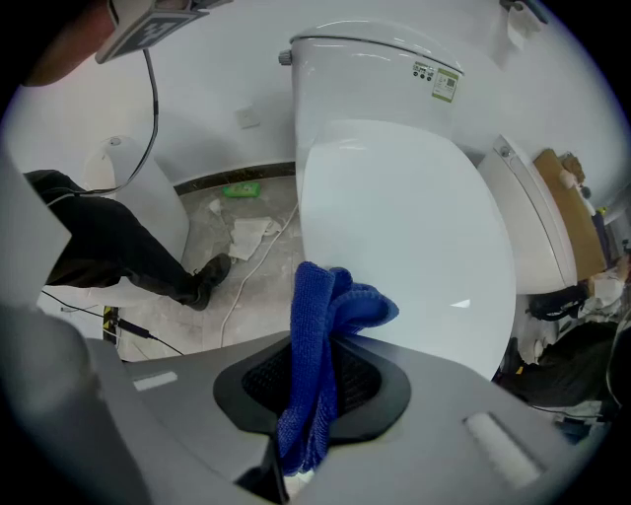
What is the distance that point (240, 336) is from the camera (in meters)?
0.524

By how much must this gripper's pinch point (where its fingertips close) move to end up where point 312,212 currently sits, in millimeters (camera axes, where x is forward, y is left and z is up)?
(50, -2, 100)

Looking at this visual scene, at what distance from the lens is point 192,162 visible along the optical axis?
23.66 inches

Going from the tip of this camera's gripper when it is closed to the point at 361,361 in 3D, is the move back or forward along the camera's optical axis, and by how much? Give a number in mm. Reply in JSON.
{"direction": "back", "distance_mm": 41}

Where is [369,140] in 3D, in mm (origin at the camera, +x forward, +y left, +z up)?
(191, -81, 180)

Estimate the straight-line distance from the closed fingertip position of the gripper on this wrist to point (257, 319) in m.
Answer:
0.532

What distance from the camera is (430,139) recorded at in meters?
0.196

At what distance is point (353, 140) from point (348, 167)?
0.061m

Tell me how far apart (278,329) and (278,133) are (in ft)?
2.718

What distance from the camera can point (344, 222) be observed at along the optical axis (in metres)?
0.157

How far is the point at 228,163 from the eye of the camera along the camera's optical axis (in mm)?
656

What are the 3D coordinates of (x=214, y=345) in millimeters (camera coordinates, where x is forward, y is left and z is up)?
(507, 436, -380)

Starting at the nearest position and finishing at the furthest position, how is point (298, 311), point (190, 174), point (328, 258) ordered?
point (298, 311)
point (328, 258)
point (190, 174)

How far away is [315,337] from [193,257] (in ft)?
2.793

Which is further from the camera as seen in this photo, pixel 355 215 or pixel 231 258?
pixel 231 258

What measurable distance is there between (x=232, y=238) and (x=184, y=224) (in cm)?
32.7

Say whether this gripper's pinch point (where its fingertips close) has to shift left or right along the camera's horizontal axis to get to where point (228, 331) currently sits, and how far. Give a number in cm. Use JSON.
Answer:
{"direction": "left", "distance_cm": 36.1}

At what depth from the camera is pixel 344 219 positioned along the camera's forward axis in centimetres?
15.7

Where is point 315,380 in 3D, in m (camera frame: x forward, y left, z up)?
(0.073, 0.001, -0.073)

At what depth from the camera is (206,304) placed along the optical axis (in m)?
0.550

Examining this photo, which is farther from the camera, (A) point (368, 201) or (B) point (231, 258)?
(B) point (231, 258)

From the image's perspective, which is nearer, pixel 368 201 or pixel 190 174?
pixel 368 201

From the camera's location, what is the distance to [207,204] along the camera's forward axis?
2.444 ft

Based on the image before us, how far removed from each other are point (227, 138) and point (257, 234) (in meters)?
0.487

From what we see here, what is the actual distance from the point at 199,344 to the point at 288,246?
60.6 centimetres

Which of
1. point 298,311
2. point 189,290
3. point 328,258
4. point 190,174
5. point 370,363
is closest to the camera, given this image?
point 370,363

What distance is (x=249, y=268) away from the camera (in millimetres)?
610
